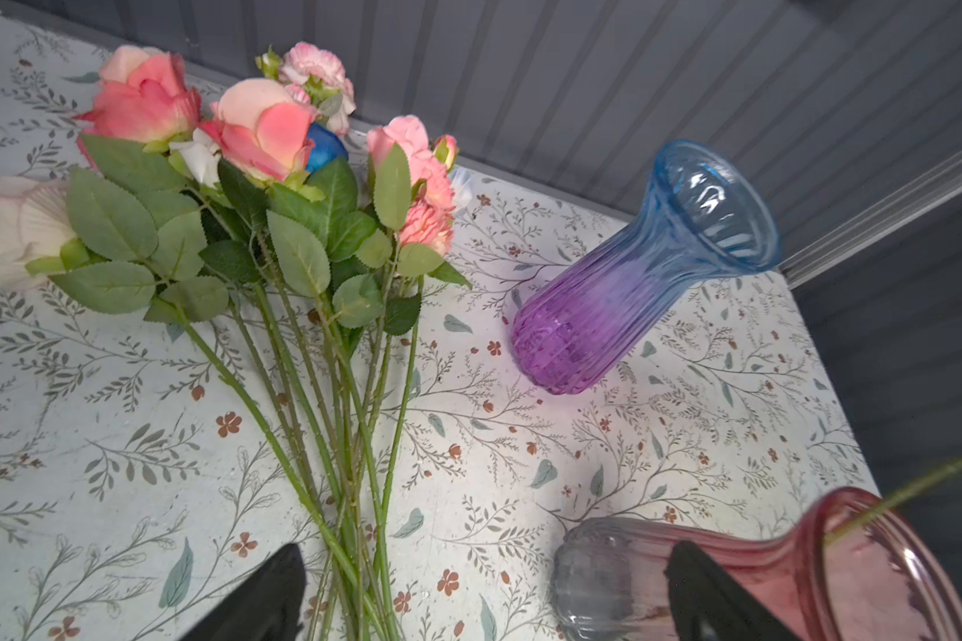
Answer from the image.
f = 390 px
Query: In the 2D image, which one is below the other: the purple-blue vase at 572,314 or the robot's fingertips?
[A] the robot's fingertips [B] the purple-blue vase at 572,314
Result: [A]
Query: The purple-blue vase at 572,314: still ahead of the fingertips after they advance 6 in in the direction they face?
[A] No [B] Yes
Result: [B]
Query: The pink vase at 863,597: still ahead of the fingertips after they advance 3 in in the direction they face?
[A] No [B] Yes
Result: [A]
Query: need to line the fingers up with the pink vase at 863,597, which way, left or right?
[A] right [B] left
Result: [A]
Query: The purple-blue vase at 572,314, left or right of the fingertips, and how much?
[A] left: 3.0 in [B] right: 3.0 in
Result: [B]
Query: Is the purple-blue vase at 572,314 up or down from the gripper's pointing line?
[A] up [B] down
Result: [B]
